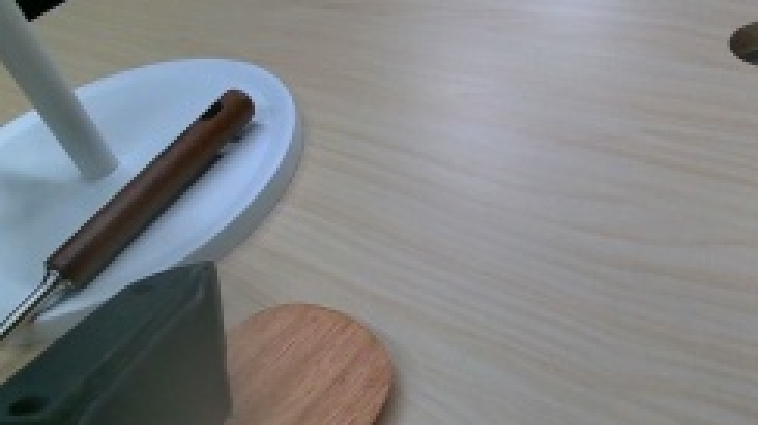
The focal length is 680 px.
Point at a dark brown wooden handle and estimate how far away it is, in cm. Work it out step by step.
Location: (181, 162)
Edge pixels: (63, 275), (247, 99)
Apparent size = √((247 - 63)² + (275 - 99)²) = 255 px
True size ≈ 12.0 cm
Depth = focal length × true size / apparent size = 680 × 12.0 / 255 = 32.0 cm
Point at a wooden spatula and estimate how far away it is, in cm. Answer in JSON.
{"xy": [305, 358], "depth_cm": 24.0}
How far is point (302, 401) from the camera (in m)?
0.228
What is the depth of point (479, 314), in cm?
25.0
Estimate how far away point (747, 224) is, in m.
0.258
